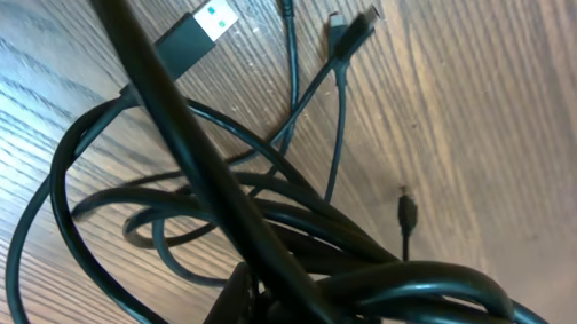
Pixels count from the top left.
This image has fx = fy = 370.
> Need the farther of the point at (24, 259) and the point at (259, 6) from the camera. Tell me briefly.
The point at (24, 259), by depth.
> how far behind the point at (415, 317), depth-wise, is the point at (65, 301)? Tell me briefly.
Something like 17.3 centimeters.
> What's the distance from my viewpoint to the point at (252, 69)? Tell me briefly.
Around 21.6 centimeters.
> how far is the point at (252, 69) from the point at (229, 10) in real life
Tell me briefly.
Around 3.6 centimeters.
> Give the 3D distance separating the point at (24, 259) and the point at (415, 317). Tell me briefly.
My estimate is 24.7 centimeters.
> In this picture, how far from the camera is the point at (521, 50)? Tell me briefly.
Close to 27.9 centimeters.
